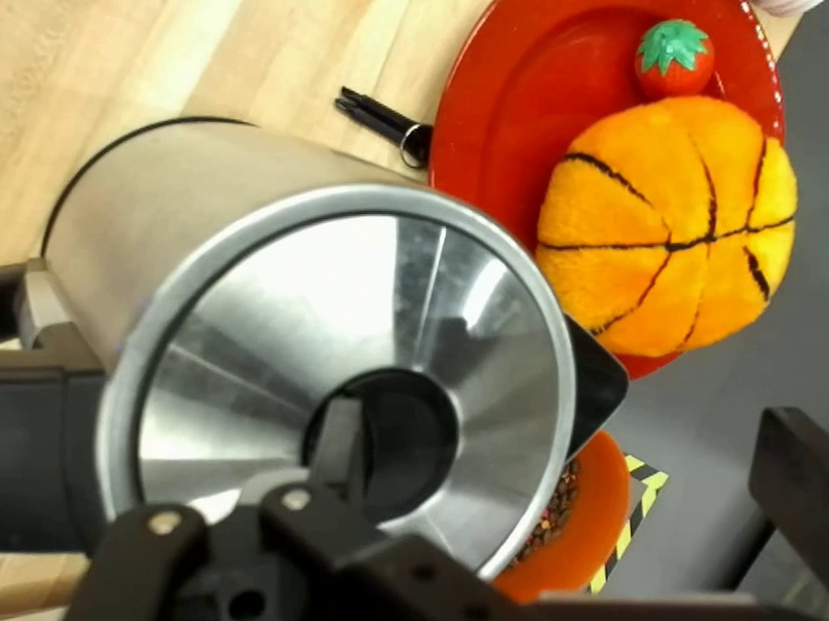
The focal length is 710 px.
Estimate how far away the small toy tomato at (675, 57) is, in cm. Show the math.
True span ≈ 4.4 cm
Edges: (635, 63), (714, 52)
Span in the image = √((714 − 635)² + (63 − 52)²) = 80 px
Distance = focal length × true span / span in the image = 710 × 4.4 / 80 = 39.1 cm
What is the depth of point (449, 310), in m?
0.17
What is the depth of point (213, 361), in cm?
14.9
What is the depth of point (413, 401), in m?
0.17
